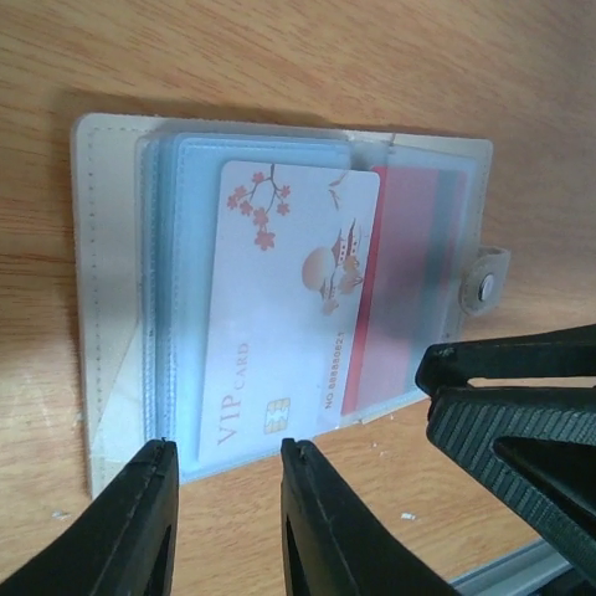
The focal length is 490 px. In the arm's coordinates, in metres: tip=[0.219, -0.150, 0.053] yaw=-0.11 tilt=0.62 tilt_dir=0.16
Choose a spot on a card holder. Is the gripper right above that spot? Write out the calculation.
Card holder: at (154, 216)
Where the gripper would land: (144, 385)
Offset right in the picture ≈ 0.003 m
Offset up in the picture ≈ 0.045 m
Picture right, in the arm's axes = (cos(yaw), sin(yaw)) = (cos(-0.11), sin(-0.11)) = (0.994, -0.110)
Picture up, in the arm's axes = (-sin(yaw), cos(yaw)) = (0.110, 0.994)
Move = offset right × picture right + offset up × picture up = 0.003 × (0.994, -0.110) + 0.045 × (0.110, 0.994) = (0.008, 0.044) m
Goal = tip + move = (0.219, -0.150) + (0.008, 0.044) = (0.227, -0.106) m
Distance to move = √(0.008² + 0.044²) = 0.045 m
Lined up (within 0.02 m)? 0.045 ≥ 0.02, so no
